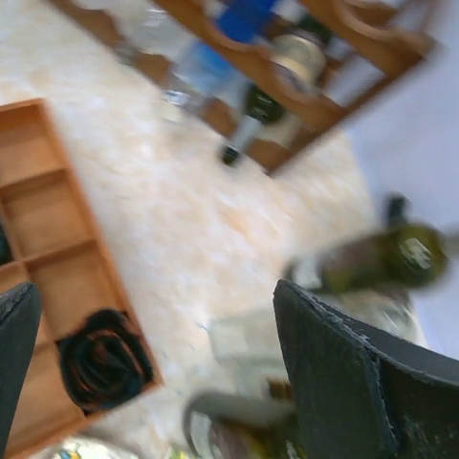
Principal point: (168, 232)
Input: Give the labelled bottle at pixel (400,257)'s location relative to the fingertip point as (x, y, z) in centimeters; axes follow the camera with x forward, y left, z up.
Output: [24.1, -22.4, -0.4]
